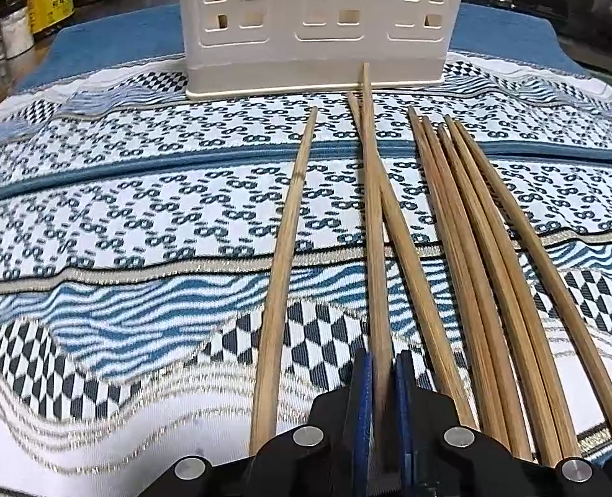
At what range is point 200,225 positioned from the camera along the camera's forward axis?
0.167 meters

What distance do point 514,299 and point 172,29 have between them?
40.7 cm

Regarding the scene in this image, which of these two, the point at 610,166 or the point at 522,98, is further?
the point at 522,98

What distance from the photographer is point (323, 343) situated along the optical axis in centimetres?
13.3

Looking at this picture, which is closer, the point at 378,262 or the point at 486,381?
the point at 486,381

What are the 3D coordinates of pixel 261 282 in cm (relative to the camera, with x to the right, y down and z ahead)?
(-1.8, 1.3, 15.0)

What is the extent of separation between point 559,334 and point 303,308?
0.349 ft

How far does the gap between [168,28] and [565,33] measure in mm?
814

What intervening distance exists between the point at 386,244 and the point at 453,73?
0.209 m

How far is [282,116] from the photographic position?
0.730ft

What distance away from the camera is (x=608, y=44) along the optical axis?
2.186 ft

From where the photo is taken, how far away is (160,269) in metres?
0.153

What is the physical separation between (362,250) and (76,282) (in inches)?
5.07

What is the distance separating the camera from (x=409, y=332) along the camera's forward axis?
0.440ft

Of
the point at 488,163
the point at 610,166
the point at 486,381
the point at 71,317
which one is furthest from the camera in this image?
the point at 610,166

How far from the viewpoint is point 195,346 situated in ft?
0.433

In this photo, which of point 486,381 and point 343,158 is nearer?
point 486,381

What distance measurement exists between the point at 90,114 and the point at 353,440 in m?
0.273

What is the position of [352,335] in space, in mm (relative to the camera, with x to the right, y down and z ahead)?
(16, 31, 135)

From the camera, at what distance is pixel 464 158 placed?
193 millimetres

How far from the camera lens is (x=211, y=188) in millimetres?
184

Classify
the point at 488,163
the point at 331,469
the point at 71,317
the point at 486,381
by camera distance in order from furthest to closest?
the point at 488,163 > the point at 71,317 > the point at 486,381 > the point at 331,469

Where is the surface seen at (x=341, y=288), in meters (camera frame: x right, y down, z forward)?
(0.014, 0.016, 0.147)
